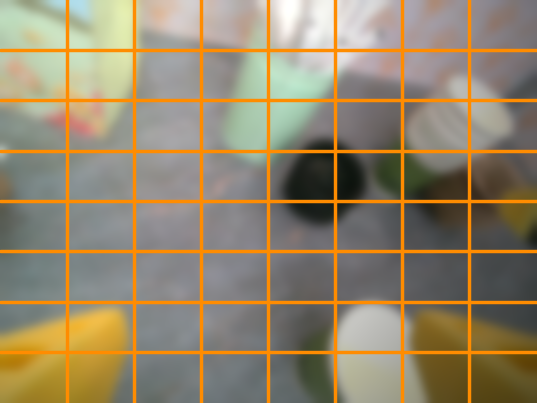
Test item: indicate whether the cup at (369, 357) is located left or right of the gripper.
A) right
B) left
A
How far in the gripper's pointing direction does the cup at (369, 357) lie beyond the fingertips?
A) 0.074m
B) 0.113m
B
